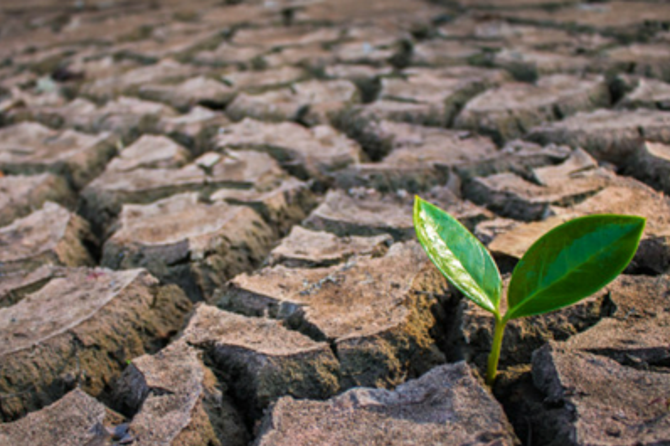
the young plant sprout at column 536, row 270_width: 7 centimeters
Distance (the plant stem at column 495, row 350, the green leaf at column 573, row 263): 5 centimeters
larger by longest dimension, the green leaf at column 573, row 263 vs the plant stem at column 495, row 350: the green leaf
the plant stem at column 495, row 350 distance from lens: 33 centimeters
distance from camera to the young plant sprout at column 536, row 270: 31 centimeters
